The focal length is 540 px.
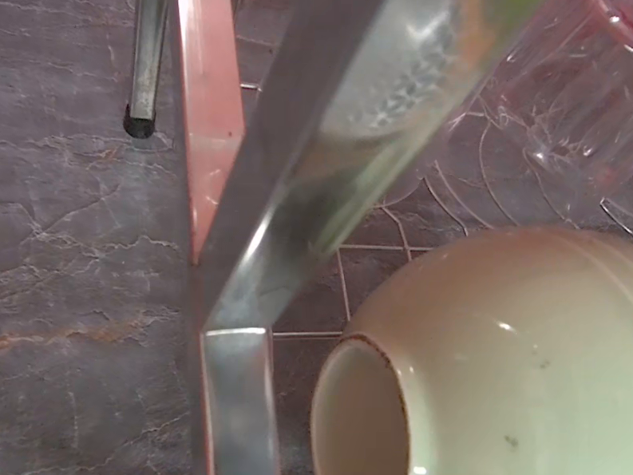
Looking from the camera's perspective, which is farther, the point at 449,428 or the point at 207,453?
the point at 449,428

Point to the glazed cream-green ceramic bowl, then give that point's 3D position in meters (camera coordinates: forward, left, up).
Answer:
[550,467], at (0.112, -0.046, -0.044)

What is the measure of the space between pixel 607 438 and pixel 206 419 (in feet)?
0.271

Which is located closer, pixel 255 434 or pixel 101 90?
pixel 255 434

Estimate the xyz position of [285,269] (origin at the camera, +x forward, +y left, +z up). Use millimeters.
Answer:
(74, 5, -4)

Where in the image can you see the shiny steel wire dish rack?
(350, 94)

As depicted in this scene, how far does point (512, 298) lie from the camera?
13.1 cm

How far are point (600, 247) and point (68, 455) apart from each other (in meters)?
0.192

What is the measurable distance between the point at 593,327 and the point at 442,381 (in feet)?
0.108

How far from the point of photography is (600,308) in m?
0.128

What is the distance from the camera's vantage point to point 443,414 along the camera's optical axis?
0.119 meters

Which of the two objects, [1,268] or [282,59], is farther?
[1,268]

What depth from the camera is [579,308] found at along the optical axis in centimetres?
12.8

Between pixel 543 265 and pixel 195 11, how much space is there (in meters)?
0.096

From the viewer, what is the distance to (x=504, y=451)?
0.114 meters

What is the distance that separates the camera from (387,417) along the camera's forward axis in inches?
5.03

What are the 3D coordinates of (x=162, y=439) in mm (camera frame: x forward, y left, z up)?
(213, 66, -80)

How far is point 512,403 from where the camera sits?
11.7 centimetres

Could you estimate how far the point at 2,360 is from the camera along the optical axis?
0.202 m
